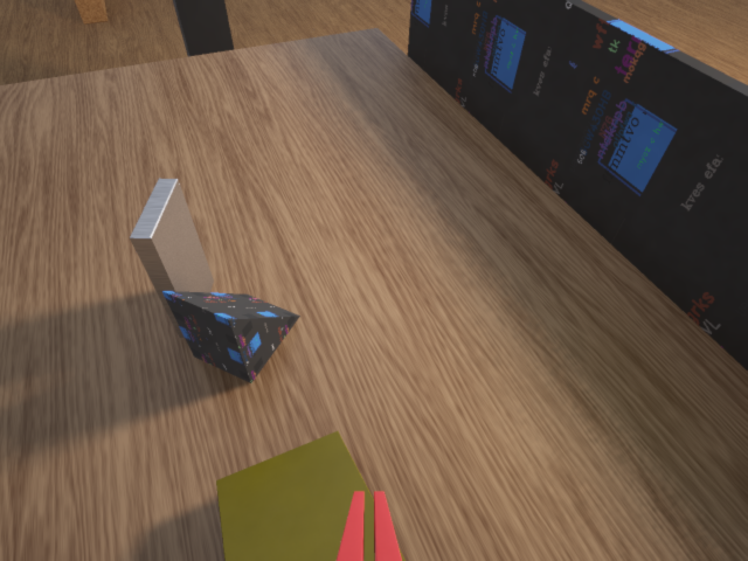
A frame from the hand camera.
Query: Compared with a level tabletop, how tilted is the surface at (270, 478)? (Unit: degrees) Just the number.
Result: 28
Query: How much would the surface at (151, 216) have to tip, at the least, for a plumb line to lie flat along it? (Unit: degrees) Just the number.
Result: 89
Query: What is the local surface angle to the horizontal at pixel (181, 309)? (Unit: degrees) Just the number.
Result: 90
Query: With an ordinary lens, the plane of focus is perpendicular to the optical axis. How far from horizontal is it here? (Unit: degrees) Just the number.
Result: 41
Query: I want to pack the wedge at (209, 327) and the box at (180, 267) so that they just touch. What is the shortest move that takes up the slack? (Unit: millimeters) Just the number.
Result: 11
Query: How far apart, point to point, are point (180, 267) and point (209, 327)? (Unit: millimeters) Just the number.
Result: 72
